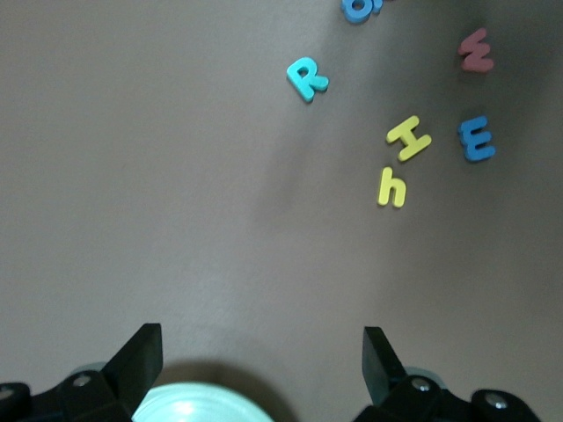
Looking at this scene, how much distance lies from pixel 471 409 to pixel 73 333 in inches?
14.08

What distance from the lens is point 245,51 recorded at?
31.2 centimetres

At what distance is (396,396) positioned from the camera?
10.0 cm

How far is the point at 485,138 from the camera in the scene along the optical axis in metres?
0.305

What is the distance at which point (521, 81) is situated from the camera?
0.308 metres

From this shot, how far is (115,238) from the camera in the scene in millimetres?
326

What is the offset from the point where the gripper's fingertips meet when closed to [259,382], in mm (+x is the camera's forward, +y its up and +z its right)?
(166, -101, -14)

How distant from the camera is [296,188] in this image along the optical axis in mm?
319

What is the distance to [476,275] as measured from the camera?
1.046 feet

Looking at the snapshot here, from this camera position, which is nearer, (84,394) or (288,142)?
(84,394)

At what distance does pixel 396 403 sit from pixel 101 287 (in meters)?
0.315

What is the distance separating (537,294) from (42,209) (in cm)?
47.8

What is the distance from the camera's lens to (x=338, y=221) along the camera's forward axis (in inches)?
12.58

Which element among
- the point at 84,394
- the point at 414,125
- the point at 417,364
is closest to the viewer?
the point at 84,394

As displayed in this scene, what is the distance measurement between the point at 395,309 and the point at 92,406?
0.927 ft

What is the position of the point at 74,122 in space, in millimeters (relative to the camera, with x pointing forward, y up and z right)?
(320, 87, -199)

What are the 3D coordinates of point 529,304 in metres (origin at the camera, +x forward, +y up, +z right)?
(0.319, -0.085, 0.231)

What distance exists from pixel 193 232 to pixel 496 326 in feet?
0.987

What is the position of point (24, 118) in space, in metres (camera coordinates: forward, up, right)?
(0.321, 0.092, -0.247)

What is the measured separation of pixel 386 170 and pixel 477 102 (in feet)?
0.345

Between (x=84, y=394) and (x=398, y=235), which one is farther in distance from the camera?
(x=398, y=235)

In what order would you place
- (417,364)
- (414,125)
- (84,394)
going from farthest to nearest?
(417,364) > (414,125) > (84,394)

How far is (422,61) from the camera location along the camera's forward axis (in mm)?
309

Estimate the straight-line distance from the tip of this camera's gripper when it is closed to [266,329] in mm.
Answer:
170

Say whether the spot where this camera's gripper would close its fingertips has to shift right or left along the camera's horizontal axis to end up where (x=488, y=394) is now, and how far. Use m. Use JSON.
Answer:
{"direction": "right", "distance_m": 0.070}

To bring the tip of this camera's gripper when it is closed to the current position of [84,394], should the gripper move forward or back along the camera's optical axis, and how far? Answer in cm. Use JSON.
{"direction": "back", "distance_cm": 6.6}
